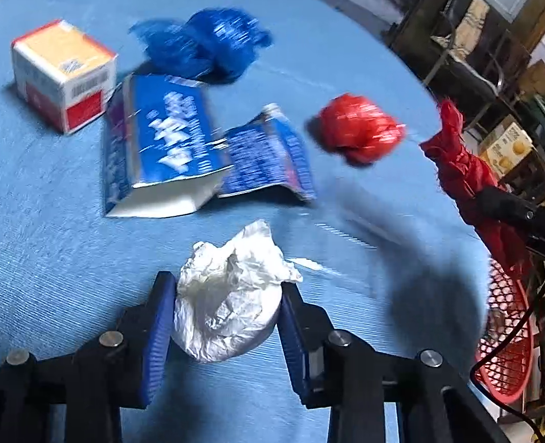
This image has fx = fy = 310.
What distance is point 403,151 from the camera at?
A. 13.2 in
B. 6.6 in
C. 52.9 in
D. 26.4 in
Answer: A
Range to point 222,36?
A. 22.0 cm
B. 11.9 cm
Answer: A
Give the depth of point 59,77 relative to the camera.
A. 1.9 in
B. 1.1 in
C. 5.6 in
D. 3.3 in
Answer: C
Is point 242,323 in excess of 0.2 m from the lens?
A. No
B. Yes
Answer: A
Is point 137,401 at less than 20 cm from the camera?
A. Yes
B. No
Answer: A
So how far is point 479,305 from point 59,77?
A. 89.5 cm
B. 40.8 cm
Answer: B
